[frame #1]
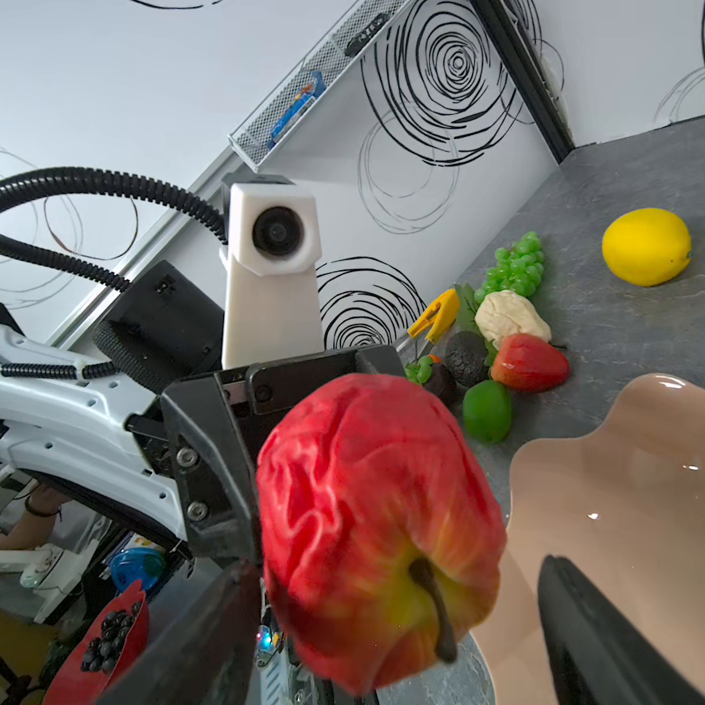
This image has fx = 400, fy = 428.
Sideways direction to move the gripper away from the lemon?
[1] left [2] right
1
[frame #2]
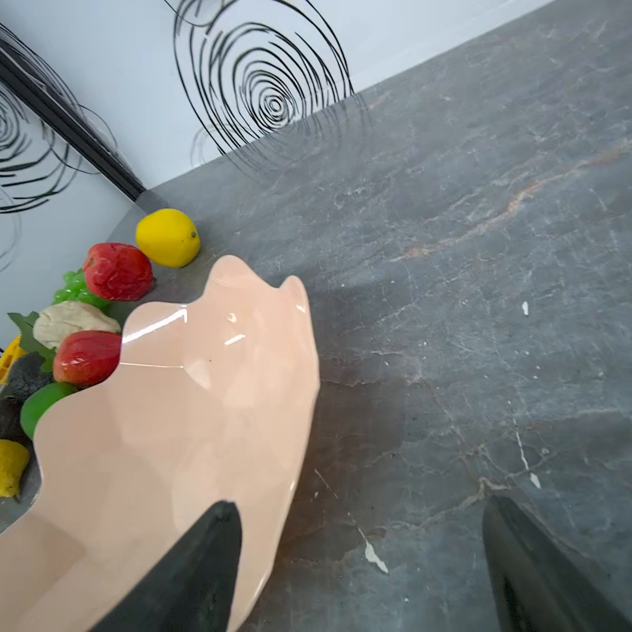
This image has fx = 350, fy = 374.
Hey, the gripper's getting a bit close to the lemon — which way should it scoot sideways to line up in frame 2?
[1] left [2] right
1
